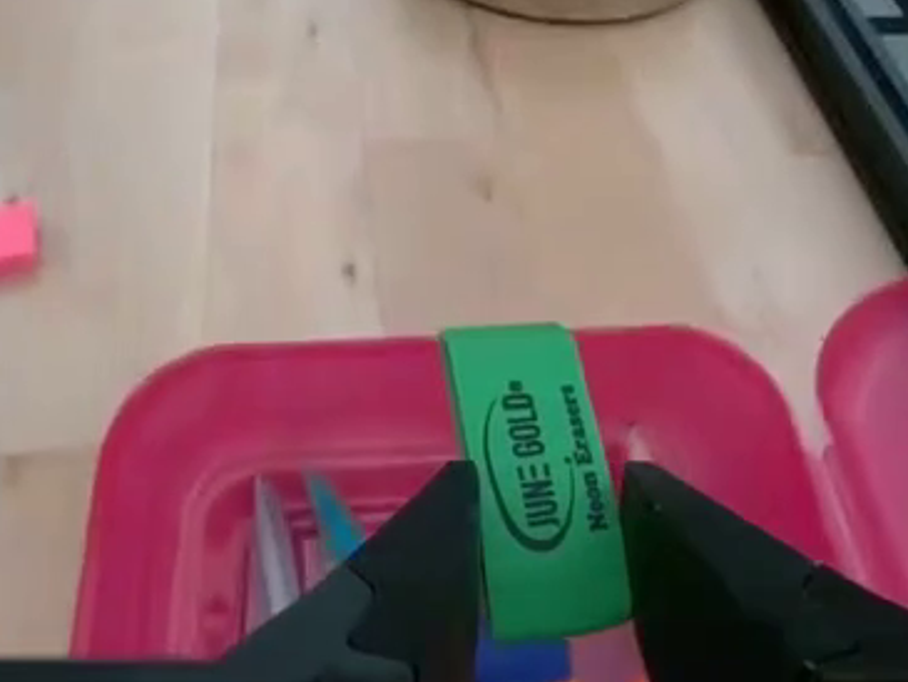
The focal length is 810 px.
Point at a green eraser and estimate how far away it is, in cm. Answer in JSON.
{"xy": [528, 513], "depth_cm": 10.3}
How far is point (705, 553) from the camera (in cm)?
7.7
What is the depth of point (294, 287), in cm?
22.2
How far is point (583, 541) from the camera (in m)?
0.101
